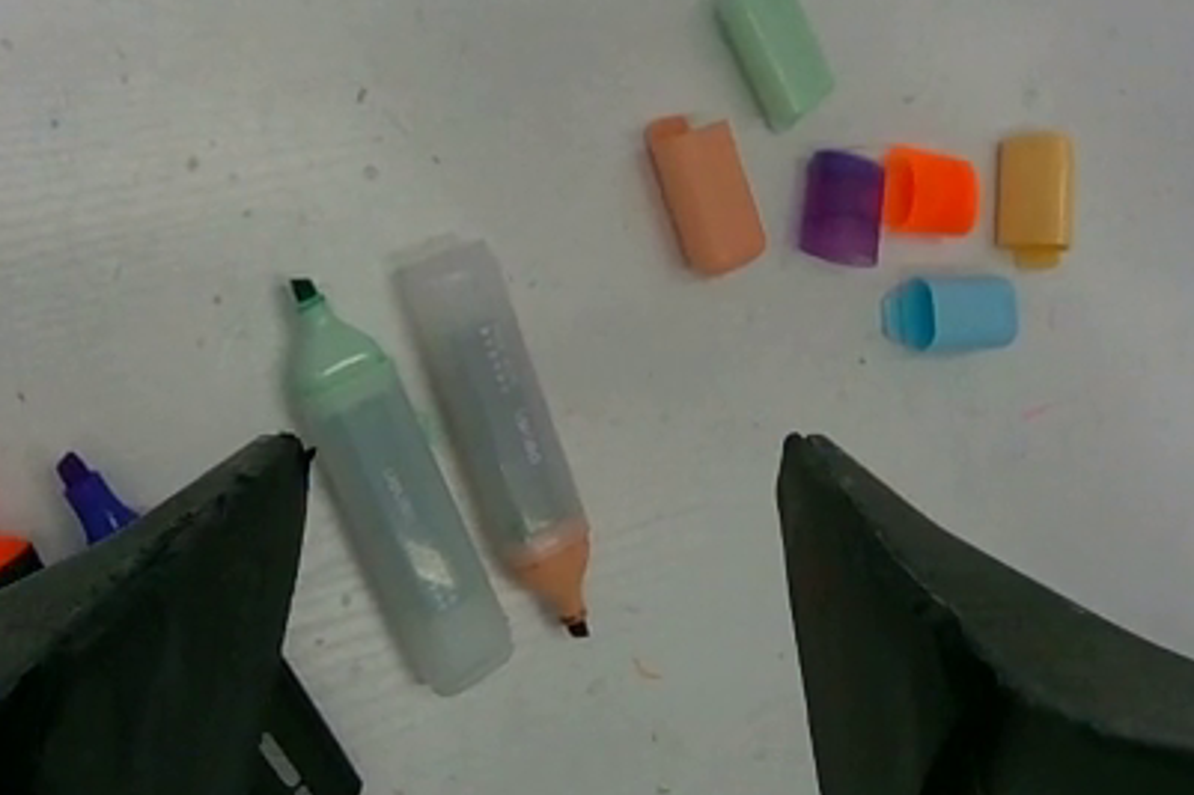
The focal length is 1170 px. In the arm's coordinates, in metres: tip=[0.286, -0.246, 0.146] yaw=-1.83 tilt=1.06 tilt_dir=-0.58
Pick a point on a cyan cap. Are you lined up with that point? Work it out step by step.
Cyan cap: at (933, 314)
Spot straight below the gripper: (280, 438)
Error right in the picture ~ 0.194 m
Error up in the picture ~ 0.038 m
Picture right, in the arm's axes = (cos(yaw), sin(yaw)) = (cos(-1.83), sin(-1.83)) = (-0.256, -0.967)
Picture up, in the arm's axes = (-sin(yaw), cos(yaw)) = (0.967, -0.256)
Move = error right * picture right + error up * picture up = 0.194 * (-0.256, -0.967) + 0.038 * (0.967, -0.256) = (-0.013, -0.197) m
New position = tip + move = (0.286, -0.246) + (-0.013, -0.197) = (0.273, -0.443) m
Length of the move = sqrt((-0.013)**2 + (-0.197)**2) = 0.197 m
Lined up (within 0.02 m)? 0.197 >= 0.02, so no
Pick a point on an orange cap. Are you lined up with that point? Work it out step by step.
Orange cap: at (933, 189)
Spot straight below the gripper: (280, 438)
Error right in the picture ~ 0.198 m
Error up in the picture ~ 0.078 m
Picture right, in the arm's axes = (cos(yaw), sin(yaw)) = (cos(-1.83), sin(-1.83)) = (-0.256, -0.967)
Picture up, in the arm's axes = (-sin(yaw), cos(yaw)) = (0.967, -0.256)
Move = error right * picture right + error up * picture up = 0.198 * (-0.256, -0.967) + 0.078 * (0.967, -0.256) = (0.025, -0.211) m
New position = tip + move = (0.286, -0.246) + (0.025, -0.211) = (0.311, -0.457) m
Length of the move = sqrt(0.025**2 + (-0.211)**2) = 0.212 m
Lined up (within 0.02 m)? 0.212 >= 0.02, so no
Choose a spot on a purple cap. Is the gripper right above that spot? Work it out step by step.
Purple cap: at (838, 233)
Spot straight below the gripper: (280, 438)
Error right in the picture ~ 0.160 m
Error up in the picture ~ 0.060 m
Picture right, in the arm's axes = (cos(yaw), sin(yaw)) = (cos(-1.83), sin(-1.83)) = (-0.256, -0.967)
Picture up, in the arm's axes = (-sin(yaw), cos(yaw)) = (0.967, -0.256)
Move = error right * picture right + error up * picture up = 0.160 * (-0.256, -0.967) + 0.060 * (0.967, -0.256) = (0.017, -0.170) m
New position = tip + move = (0.286, -0.246) + (0.017, -0.170) = (0.303, -0.416) m
Length of the move = sqrt(0.017**2 + (-0.170)**2) = 0.171 m
Lined up (within 0.02 m)? 0.171 >= 0.02, so no
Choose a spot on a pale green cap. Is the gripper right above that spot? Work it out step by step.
Pale green cap: at (760, 16)
Spot straight below the gripper: (280, 438)
Error right in the picture ~ 0.127 m
Error up in the picture ~ 0.119 m
Picture right, in the arm's axes = (cos(yaw), sin(yaw)) = (cos(-1.83), sin(-1.83)) = (-0.256, -0.967)
Picture up, in the arm's axes = (-sin(yaw), cos(yaw)) = (0.967, -0.256)
Move = error right * picture right + error up * picture up = 0.127 * (-0.256, -0.967) + 0.119 * (0.967, -0.256) = (0.083, -0.153) m
New position = tip + move = (0.286, -0.246) + (0.083, -0.153) = (0.369, -0.399) m
Length of the move = sqrt(0.083**2 + (-0.153)**2) = 0.174 m
Lined up (within 0.02 m)? 0.174 >= 0.02, so no
